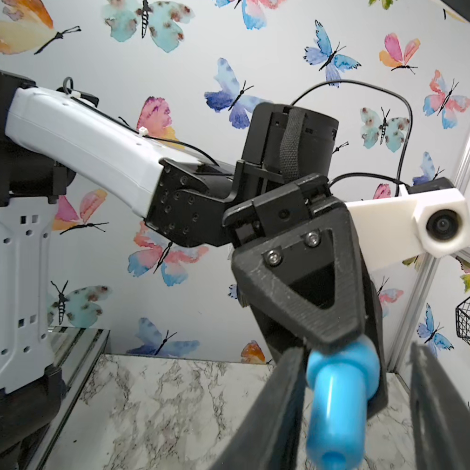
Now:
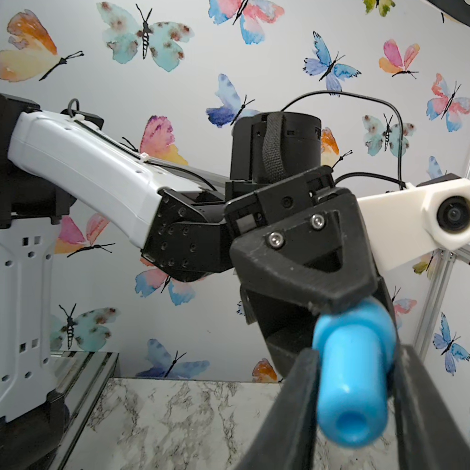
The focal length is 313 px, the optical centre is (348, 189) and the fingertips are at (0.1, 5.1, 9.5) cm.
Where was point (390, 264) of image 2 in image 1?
[380, 265]
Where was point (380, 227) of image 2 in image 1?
[371, 234]
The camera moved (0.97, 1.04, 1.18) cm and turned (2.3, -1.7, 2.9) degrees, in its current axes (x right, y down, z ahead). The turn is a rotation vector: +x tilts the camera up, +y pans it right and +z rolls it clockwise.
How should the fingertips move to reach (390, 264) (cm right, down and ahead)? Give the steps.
Same point in image 1: (380, 265)
Lens distortion: small
Without the rotation = (380, 265) rotated by (-2.3, 1.7, -2.9) degrees = (394, 277)
Shift in y = 277 - 264 = 13 px
Pixels from centre = 277 - 189 = 88 px
Depth = (focal length × move down - pixels from centre × move ahead) / shift = (313 × 1.04 - 88 × 1.18) / 13 = (325.52 - 103.84) / 13 = 221.68 / 13 = 17.1 cm
Right of the camera ≈ 2.3 cm
Down from the camera ≈ 3.8 cm
Offset = (right, down, depth) - fingertips = (2.3, 3.8, 17.1) - (0.1, 5.1, 9.5) = (2.2, -1.3, 7.6) cm
Between the fingers? no
